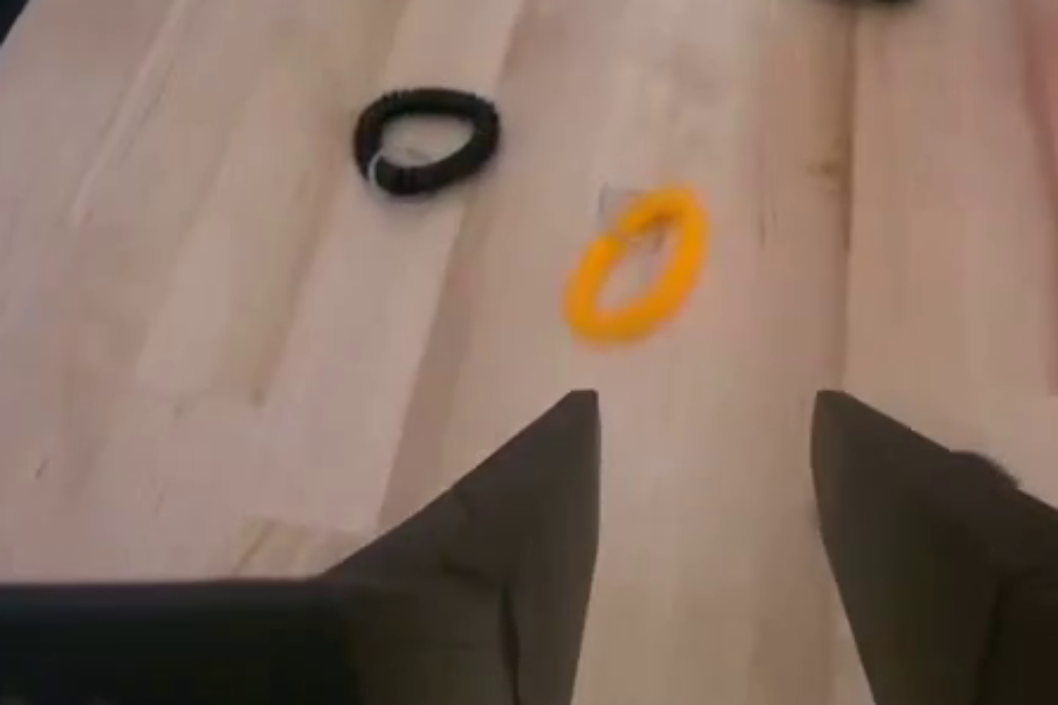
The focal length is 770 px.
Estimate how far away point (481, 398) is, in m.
0.250
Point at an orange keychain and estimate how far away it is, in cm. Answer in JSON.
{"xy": [671, 207], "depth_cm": 27.8}
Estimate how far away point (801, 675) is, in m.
0.221
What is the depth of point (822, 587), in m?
0.230
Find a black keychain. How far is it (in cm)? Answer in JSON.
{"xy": [413, 180], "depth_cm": 27.3}
